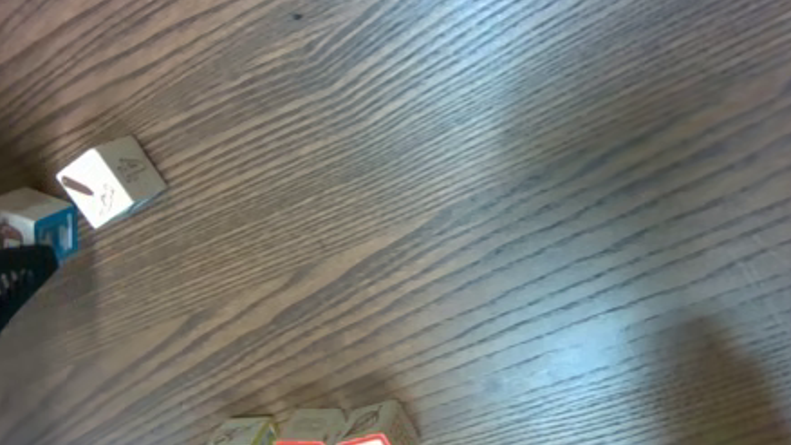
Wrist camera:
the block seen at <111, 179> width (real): 4.0 centimetres
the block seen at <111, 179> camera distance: 27.0 centimetres
